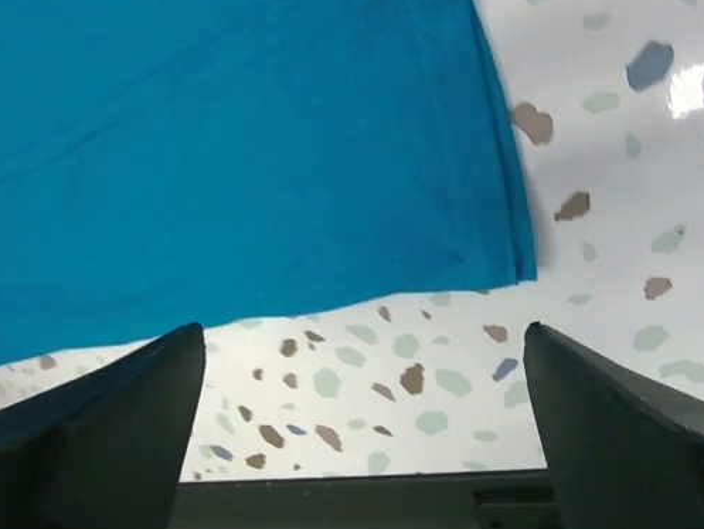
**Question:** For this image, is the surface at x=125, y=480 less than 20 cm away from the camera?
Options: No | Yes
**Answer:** Yes

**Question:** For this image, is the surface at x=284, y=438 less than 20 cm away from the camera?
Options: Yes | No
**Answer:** No

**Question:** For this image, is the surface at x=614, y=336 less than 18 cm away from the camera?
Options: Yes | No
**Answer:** No

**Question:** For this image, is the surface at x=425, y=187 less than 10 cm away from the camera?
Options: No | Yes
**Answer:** No

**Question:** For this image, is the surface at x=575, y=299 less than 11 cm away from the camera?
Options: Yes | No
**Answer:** No

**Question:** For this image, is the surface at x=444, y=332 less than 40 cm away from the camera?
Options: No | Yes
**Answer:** Yes

